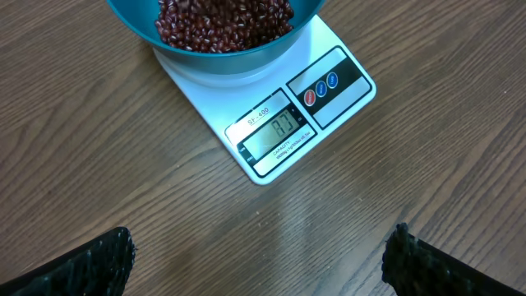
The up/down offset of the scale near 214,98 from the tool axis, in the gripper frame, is 0.006 m up.
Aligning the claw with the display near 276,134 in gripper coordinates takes 0.011 m right and 0.024 m down.
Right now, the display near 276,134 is 0.158 m from the gripper tips.
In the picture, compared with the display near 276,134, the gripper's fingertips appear lower.
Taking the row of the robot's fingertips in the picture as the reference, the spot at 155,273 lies below it.
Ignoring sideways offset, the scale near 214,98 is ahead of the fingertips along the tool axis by 0.170 m.
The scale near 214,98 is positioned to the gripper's left.
